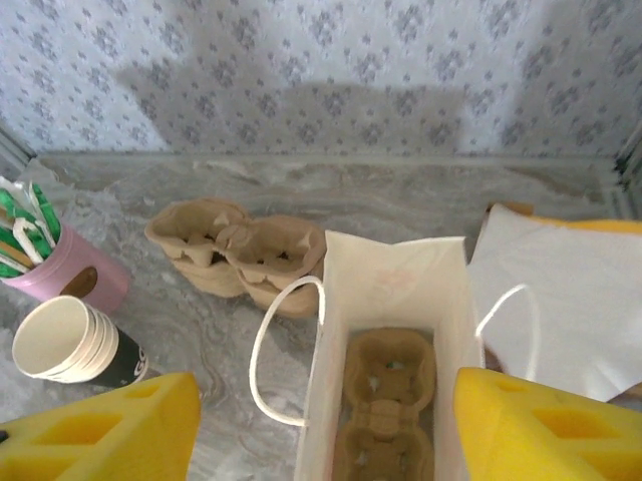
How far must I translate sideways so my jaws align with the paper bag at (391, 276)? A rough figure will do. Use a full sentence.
Taken left-right from the claw, the paper bag at (391, 276) is located 0.06 m right.

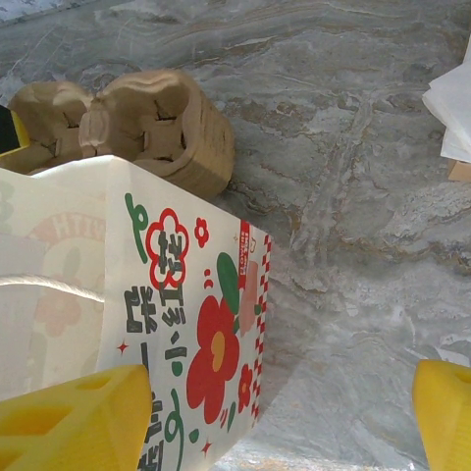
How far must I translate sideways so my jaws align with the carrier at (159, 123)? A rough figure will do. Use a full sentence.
Taken left-right from the claw, the carrier at (159, 123) is located 0.12 m left.

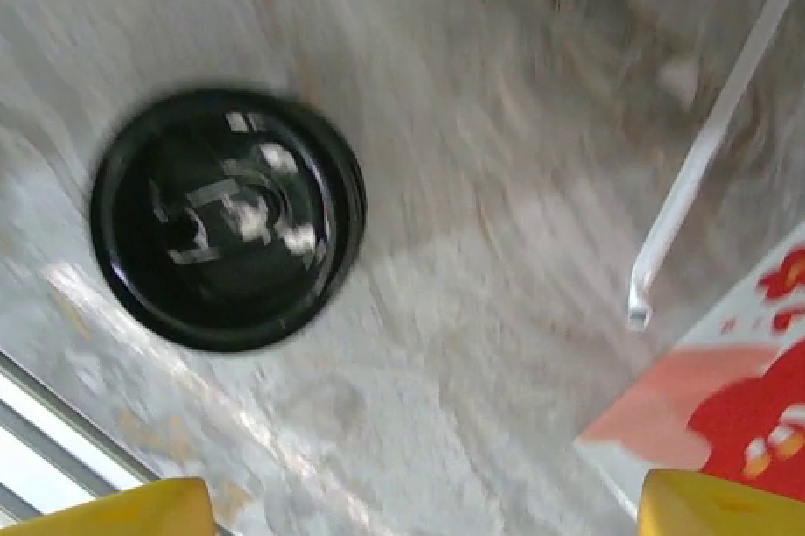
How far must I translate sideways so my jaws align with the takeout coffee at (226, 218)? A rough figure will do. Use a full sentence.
Taken left-right from the claw, the takeout coffee at (226, 218) is located 0.07 m left.

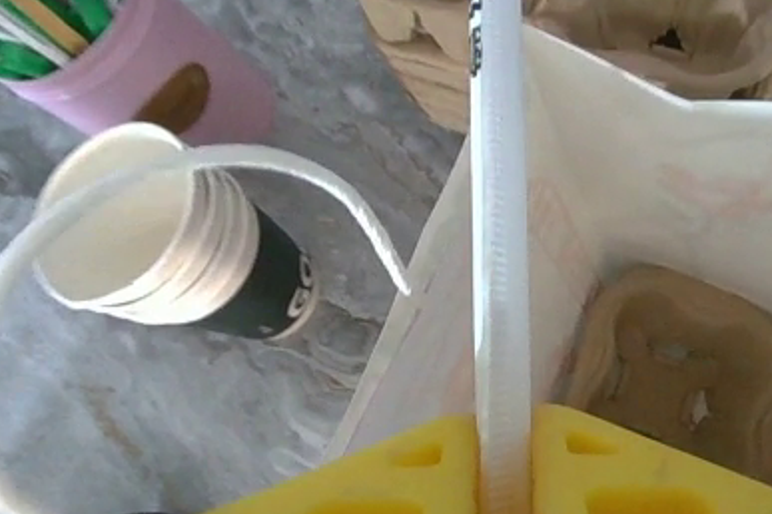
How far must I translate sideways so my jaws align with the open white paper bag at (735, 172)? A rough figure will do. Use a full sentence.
Taken left-right from the claw, the open white paper bag at (735, 172) is located 0.07 m right.

